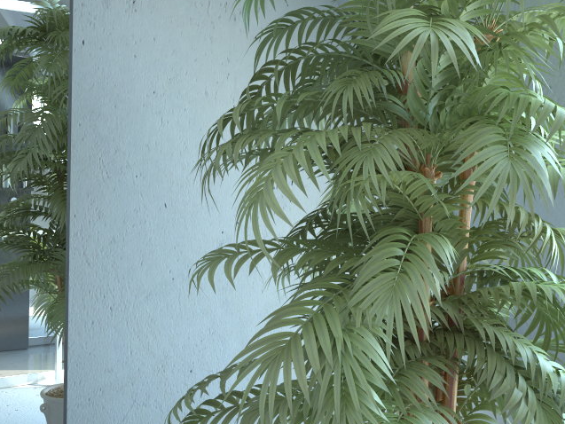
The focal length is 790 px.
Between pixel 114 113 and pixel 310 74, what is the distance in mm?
822

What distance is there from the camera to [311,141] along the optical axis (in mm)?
1243

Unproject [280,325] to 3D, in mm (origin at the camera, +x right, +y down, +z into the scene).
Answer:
(-2, 177, 1233)

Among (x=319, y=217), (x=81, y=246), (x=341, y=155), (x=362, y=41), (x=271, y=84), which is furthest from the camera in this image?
(x=271, y=84)

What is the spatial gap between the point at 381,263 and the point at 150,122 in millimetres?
1260

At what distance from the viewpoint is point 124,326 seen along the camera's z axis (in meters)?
2.34

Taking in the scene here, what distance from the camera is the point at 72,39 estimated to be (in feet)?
7.28

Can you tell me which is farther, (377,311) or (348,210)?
(348,210)

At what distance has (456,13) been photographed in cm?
139

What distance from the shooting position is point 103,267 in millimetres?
2294

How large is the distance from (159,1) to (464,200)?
4.17 ft

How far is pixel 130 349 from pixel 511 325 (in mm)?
1621

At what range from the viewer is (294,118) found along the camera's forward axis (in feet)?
4.98

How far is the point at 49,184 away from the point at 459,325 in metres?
1.26

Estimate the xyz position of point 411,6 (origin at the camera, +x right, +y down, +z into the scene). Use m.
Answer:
(0.24, -0.38, 1.45)

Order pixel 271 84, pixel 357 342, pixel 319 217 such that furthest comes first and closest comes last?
pixel 271 84
pixel 319 217
pixel 357 342

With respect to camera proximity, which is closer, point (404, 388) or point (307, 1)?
point (404, 388)

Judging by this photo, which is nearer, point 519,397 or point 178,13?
point 519,397

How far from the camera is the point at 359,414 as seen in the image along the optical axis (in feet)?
3.84

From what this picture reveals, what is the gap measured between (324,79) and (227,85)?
0.74m

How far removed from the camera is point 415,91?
144 cm

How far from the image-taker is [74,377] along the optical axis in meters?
2.27

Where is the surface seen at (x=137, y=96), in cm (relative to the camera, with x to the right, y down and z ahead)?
(-43, -34, 233)
